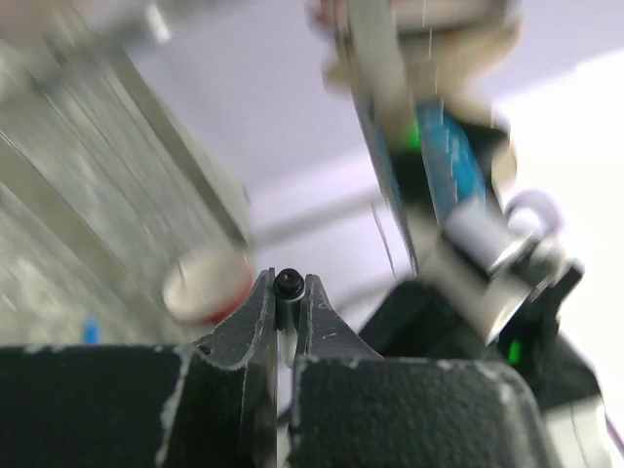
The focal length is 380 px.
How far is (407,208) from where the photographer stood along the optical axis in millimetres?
373

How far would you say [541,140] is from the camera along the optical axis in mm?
872

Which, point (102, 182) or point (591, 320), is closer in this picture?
point (102, 182)

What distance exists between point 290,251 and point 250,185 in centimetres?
23.7

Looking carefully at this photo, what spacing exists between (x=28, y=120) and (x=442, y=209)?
17.72 inches

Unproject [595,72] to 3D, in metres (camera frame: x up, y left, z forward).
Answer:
(0.387, -0.673, 0.892)

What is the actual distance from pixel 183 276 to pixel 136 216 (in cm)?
11.1

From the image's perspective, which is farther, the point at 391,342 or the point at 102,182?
the point at 102,182

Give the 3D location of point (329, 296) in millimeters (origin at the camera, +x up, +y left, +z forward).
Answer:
(-141, -43, 891)

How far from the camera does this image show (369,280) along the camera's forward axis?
877mm

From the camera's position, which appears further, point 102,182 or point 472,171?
point 102,182

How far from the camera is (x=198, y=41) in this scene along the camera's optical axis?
26.49 inches

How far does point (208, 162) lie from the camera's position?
0.85 meters

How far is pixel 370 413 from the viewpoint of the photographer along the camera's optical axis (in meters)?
0.03

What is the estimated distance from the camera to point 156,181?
61.1 cm

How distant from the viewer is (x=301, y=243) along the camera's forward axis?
0.96 meters

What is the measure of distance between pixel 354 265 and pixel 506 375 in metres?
0.87

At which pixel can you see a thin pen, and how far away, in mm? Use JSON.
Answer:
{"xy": [285, 287], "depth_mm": 121}
